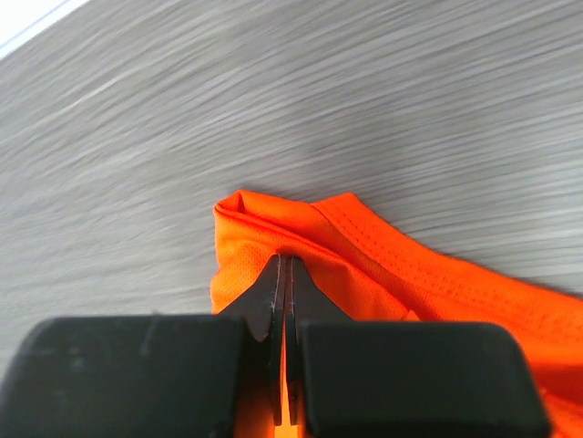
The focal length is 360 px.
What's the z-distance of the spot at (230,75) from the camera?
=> 14.5 cm
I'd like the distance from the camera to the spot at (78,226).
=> 20.2 cm
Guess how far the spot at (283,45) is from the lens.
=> 13.4 cm
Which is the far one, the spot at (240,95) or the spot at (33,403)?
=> the spot at (240,95)
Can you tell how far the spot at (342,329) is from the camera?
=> 3.4 cm
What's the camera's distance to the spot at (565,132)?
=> 10.6 cm
